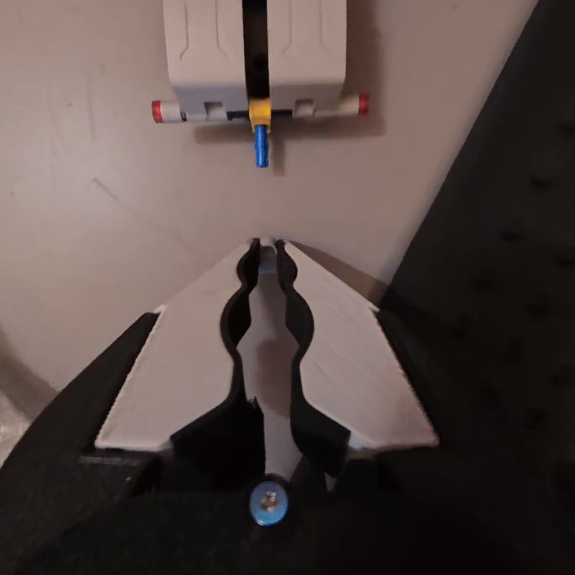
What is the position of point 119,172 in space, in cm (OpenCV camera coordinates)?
(-7.4, -5.1, 14.8)

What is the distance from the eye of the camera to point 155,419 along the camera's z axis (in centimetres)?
6.7

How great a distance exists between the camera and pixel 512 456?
0.212 feet

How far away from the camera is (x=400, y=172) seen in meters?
0.151

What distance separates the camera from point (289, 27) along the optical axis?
4.12 inches

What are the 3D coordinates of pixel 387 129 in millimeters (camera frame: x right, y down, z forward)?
(42, -67, 148)

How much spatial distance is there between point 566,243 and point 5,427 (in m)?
0.235

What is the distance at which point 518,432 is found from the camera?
150 millimetres

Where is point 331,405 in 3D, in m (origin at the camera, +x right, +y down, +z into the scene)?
(0.009, 0.023, 0.072)

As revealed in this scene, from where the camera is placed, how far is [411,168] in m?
0.151

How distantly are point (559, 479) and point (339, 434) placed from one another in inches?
10.84

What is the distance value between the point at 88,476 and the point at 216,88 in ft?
0.357

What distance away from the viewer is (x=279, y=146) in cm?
14.8

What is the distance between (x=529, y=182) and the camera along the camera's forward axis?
5.25 inches

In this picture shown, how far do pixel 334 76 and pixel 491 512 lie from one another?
115 mm

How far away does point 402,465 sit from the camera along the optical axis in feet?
0.205
